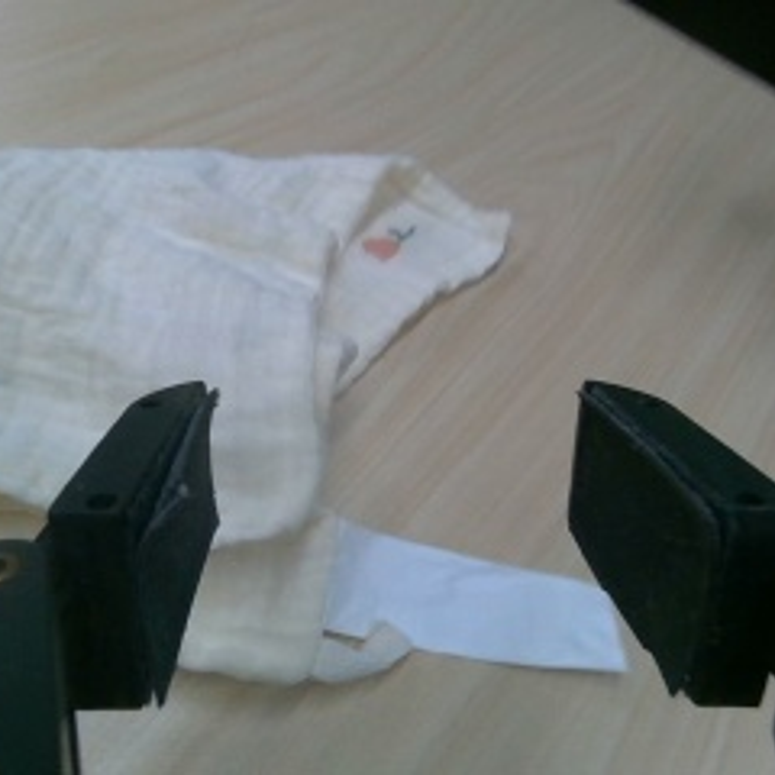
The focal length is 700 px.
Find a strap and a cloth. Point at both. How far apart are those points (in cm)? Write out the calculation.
Strap: pixel (466, 599), depth ≈ 19.8 cm
Cloth: pixel (111, 340), depth ≈ 19.1 cm
Offset in the image plane ≈ 12.3 cm
Depth offset = 19.8 - 19.1 = 0.7 cm
Total distance = sqrt(offset in the image plane^2 + depth offset^2) = sqrt(12.3^2 + 0.7^2) = 12.3 cm
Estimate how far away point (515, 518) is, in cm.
22.0
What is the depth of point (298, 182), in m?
0.272
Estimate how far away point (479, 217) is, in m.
0.296
